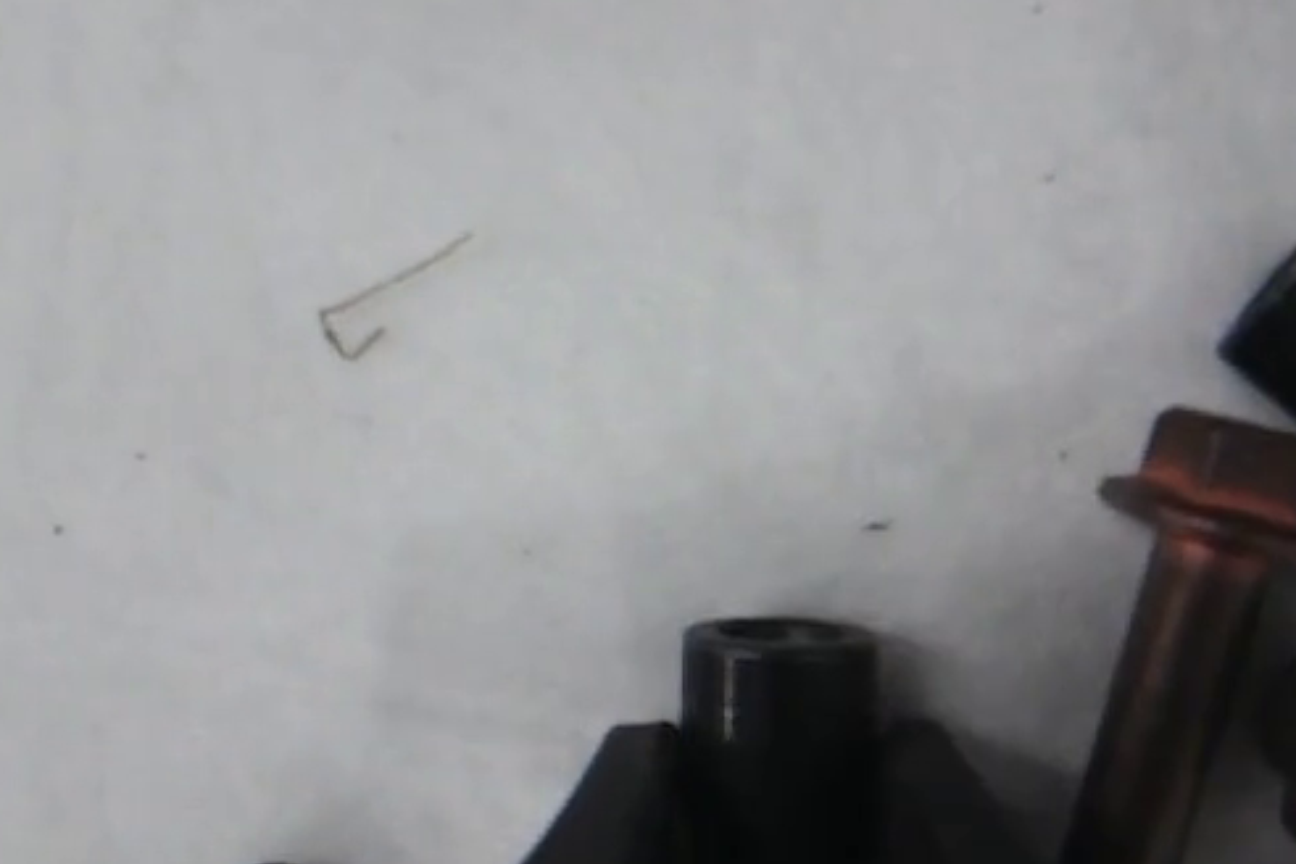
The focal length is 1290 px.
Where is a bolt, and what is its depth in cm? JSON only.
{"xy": [1239, 496], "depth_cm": 10.3}
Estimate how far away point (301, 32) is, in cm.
13.4
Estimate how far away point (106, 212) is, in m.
0.139
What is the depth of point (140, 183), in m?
0.138
